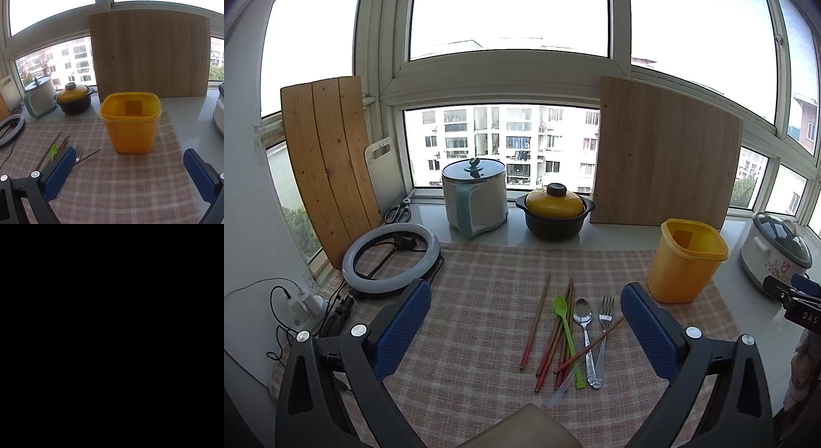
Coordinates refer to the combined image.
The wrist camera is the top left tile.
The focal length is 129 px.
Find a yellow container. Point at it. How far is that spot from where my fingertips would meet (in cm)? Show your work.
Where the fingertips would meet: at (130, 145), depth ~ 12.9 cm
Yellow container: at (131, 125), depth ~ 27.8 cm
Ahead = object depth - fingertip depth = 27.8 - 12.9 = 14.9 cm
Right of the fingertips ~ 0.4 cm
Down from the fingertips ~ -0.2 cm
Distance = sqrt(ahead**2 + right**2 + down**2) = sqrt(14.9**2 + 0.4**2 + (-0.2)**2) = 14.9 cm
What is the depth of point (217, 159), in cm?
29.8
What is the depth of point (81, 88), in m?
0.53
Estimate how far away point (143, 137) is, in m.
0.30
